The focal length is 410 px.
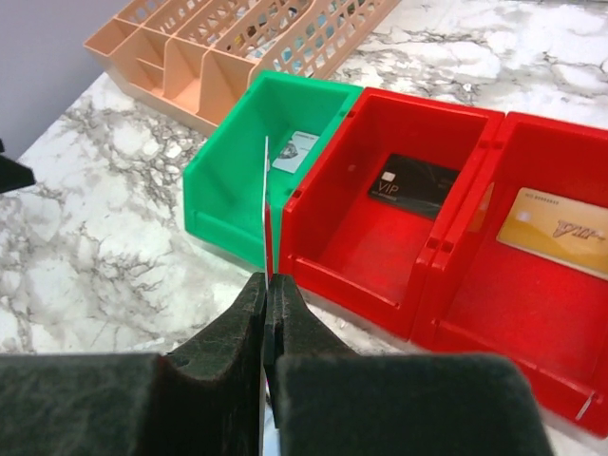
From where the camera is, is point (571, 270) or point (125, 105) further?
point (125, 105)

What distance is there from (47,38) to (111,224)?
0.390 metres

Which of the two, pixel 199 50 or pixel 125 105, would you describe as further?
pixel 125 105

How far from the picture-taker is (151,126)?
576mm

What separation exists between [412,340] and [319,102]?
0.789ft

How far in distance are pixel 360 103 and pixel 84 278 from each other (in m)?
0.361

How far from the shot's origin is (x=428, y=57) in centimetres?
47.8

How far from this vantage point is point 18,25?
61.8 cm

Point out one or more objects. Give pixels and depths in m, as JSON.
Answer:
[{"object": "black card", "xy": [413, 185], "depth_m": 0.386}, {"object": "gold card", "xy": [569, 233], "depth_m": 0.323}]

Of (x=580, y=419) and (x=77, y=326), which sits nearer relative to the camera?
(x=580, y=419)

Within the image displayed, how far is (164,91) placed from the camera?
532mm

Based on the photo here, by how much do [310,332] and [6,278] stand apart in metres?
0.566

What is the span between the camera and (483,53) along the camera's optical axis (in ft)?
1.494

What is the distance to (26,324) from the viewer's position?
45.6cm

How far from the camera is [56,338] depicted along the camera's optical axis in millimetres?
431

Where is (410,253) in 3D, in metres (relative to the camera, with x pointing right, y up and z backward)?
(0.091, -0.022, -0.357)

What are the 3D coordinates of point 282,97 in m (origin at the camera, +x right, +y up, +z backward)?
(-0.023, 0.136, -0.428)

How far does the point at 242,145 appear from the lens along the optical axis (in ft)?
1.389
